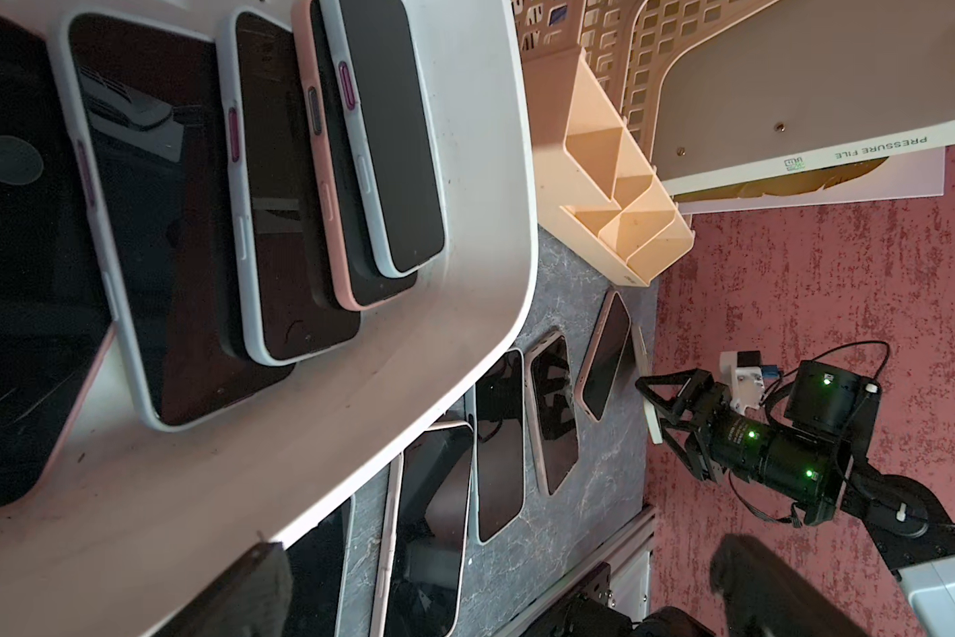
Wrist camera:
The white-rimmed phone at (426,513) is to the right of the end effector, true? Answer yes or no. No.
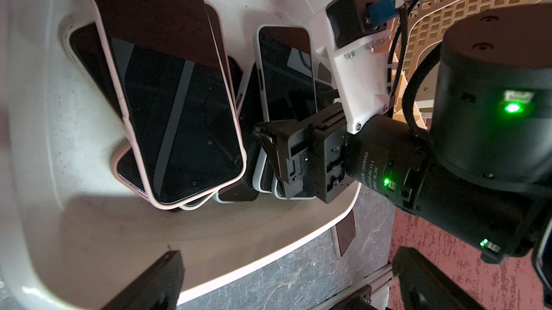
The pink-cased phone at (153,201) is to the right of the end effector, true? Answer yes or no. No.
